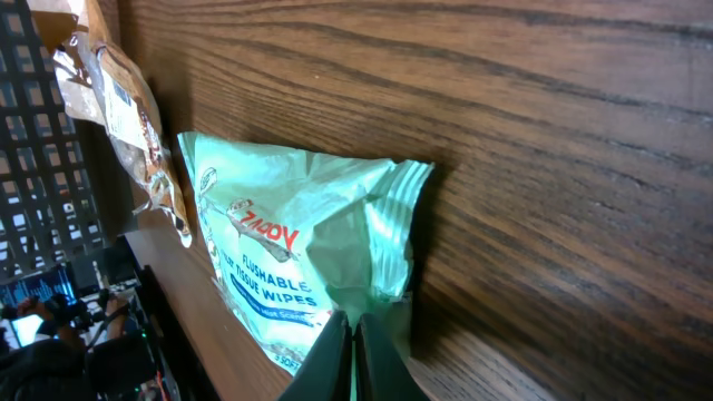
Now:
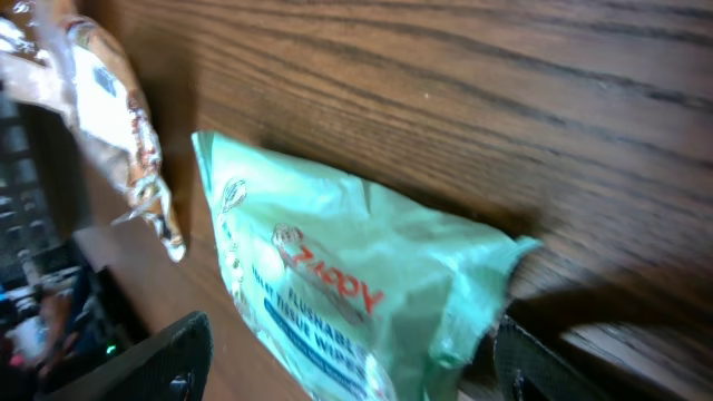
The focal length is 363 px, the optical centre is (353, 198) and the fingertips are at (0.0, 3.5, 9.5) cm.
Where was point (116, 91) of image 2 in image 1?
[130, 101]
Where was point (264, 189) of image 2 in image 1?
[229, 174]
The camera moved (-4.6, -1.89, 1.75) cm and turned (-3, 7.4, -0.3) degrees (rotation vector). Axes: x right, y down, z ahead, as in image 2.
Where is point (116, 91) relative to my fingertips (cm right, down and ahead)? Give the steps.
Same point in image 1: (130, 101)
Lens distortion: small
With the camera's turn undone = (130, 101) rotated by (3, -7.4, 0.3) degrees = (55, 68)
Parallax in x = 55 - 116 = -61 px
Pixels from centre = 55 - 353 = -298 px
Depth = (focal length * move right - pixels from centre * move ahead) / parallax = (363 * (-4.6) - (-298) * 1.75) / (-61) = (-1669.8 - (-521.5)) / (-61) = -1148.3 / (-61) = 18.8 cm
Right of the camera: about -12.4 cm
Down from the camera: about -5.6 cm
Offset = (right, down, depth) - fingertips = (-12.4, -5.6, 18.8) - (0.0, 3.5, 9.5) = (-12.4, -9.1, 9.3) cm
Between the fingers? no
